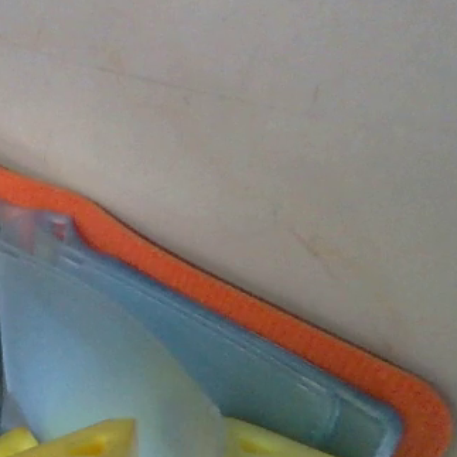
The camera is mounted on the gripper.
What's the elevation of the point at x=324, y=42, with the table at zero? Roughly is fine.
0 mm.
